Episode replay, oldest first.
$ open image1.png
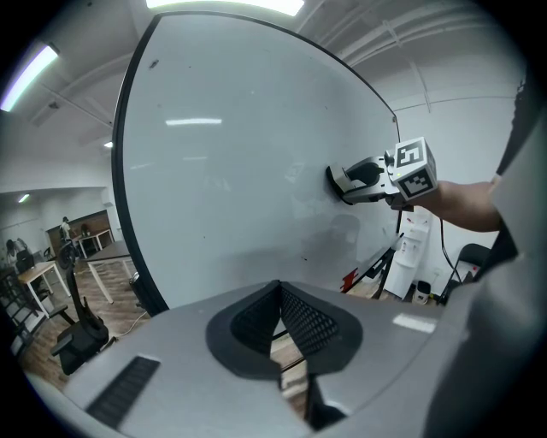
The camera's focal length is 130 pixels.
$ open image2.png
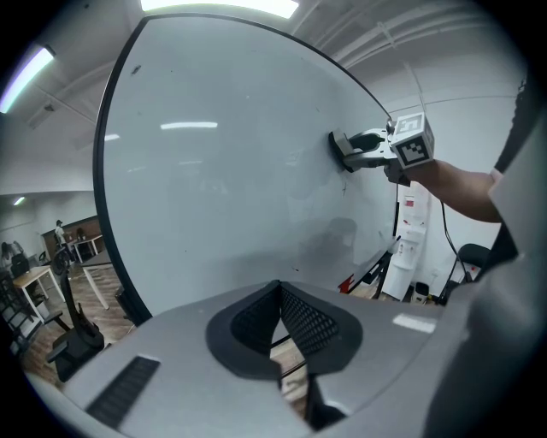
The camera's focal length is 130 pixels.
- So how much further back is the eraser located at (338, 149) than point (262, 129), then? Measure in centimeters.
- 6.2 cm
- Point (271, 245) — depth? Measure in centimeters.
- 24.7 cm
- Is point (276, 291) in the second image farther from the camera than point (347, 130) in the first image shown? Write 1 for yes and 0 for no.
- 0
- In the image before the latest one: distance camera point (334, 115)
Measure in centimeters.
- 27.7 cm
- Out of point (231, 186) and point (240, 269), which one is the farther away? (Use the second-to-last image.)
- point (240, 269)
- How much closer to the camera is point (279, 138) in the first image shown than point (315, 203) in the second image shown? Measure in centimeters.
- 6.5 cm
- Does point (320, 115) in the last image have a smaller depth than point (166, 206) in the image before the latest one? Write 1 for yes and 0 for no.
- 0
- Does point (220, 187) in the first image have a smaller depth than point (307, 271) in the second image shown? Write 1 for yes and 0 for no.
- 1
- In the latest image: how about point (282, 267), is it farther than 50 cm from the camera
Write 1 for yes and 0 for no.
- 0
